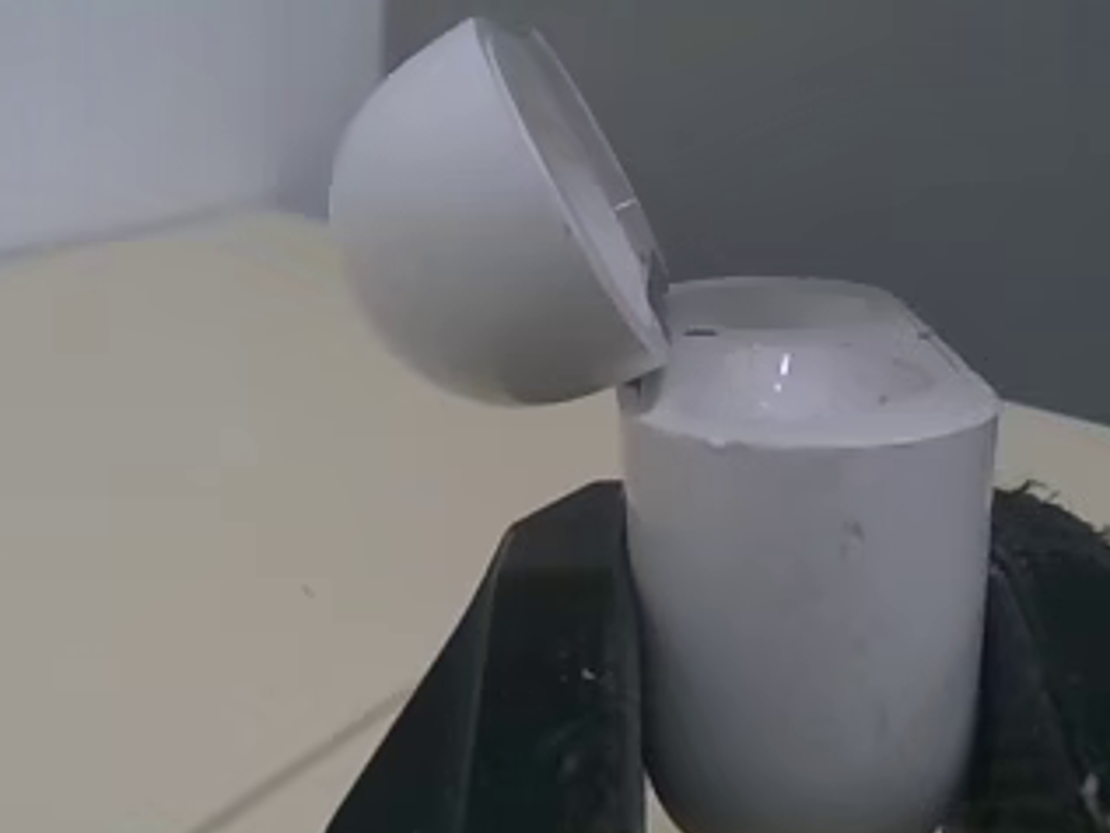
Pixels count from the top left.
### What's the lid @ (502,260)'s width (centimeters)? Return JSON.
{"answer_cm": 1.6}

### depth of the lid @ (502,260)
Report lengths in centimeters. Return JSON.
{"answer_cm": 7.1}

